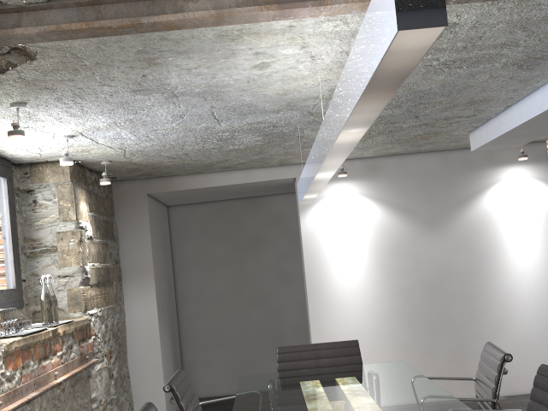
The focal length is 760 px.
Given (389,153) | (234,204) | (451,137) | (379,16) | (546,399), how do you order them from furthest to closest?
(234,204)
(389,153)
(451,137)
(546,399)
(379,16)

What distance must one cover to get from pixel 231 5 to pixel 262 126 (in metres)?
2.29

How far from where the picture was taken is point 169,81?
335cm

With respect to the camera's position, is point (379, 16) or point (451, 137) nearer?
point (379, 16)

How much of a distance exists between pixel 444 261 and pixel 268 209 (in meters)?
2.10

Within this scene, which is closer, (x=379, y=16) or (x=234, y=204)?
(x=379, y=16)

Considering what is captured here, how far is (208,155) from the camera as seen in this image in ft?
18.3

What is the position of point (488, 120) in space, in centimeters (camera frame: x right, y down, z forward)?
(146, -58, 520)

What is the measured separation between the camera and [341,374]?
3.88 meters

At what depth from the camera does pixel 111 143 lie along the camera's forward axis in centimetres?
470

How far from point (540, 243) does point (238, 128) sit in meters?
3.24

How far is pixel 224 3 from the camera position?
233 cm

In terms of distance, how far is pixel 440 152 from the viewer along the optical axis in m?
6.58

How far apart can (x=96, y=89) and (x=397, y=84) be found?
2.19 m

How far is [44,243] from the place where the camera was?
16.8ft

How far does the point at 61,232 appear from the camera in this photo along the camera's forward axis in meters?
5.14

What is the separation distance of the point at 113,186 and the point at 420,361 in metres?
3.03

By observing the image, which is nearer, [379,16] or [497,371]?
[379,16]

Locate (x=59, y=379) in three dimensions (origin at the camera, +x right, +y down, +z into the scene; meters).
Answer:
(-1.18, 0.96, 4.11)

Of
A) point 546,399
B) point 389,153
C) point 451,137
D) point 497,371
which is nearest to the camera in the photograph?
point 546,399

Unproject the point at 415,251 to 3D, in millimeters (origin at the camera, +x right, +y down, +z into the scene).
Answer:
(1219, 398, 6512)

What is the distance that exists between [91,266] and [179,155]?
39.8 inches

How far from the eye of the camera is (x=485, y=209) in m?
6.55
